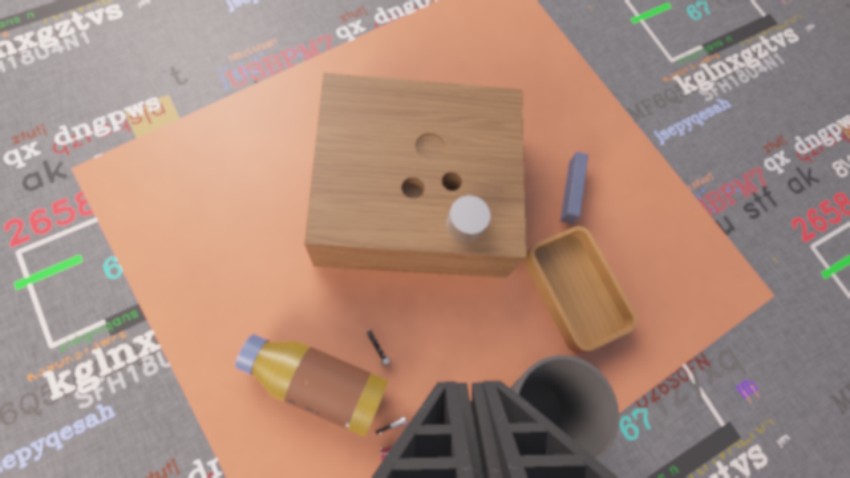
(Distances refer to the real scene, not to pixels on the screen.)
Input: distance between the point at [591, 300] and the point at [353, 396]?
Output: about 9 inches
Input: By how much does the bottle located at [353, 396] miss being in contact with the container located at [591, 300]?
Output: about 6 inches
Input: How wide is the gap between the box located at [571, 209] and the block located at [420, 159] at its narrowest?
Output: about 2 inches
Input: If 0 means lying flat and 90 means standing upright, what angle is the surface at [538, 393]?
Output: about 0 degrees
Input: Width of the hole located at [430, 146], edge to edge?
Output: about 1 inch
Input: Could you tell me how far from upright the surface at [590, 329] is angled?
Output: about 90 degrees
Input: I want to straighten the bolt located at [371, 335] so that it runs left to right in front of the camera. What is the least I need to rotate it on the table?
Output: about 59 degrees
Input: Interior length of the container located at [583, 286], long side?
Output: about 4 inches
